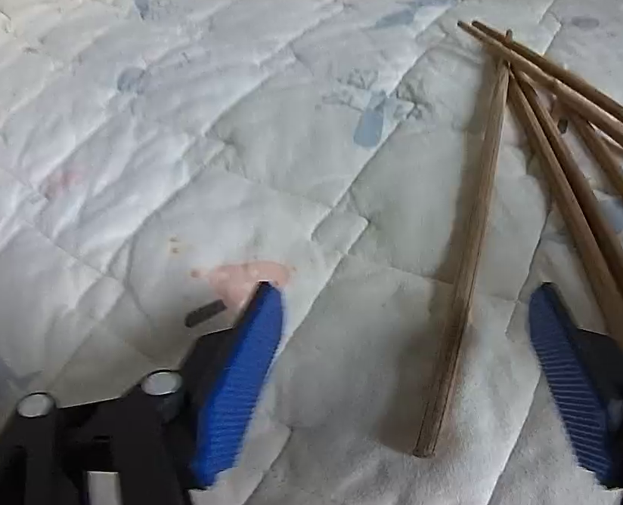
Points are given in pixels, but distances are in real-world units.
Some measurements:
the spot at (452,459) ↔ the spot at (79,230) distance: 159 millimetres.
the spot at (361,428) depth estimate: 125 millimetres.
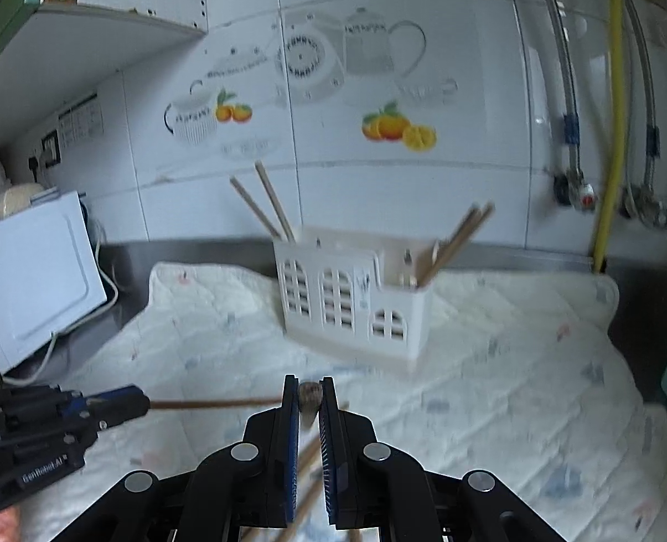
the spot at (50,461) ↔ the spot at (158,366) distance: 317 millimetres.
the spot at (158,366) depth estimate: 403 millimetres.
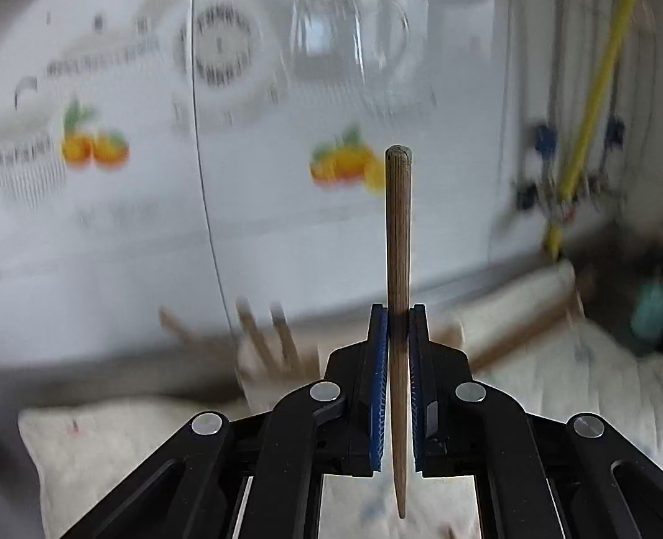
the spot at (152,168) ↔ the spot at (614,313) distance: 688 millimetres.
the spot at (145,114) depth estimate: 270 millimetres.
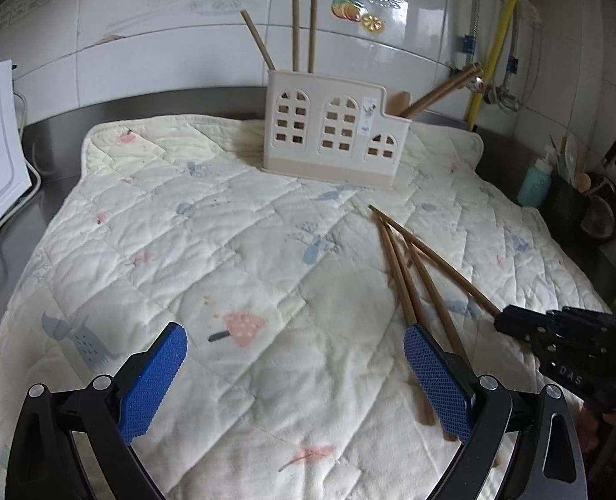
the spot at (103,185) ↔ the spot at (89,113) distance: 159 millimetres.
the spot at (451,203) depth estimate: 376 millimetres.
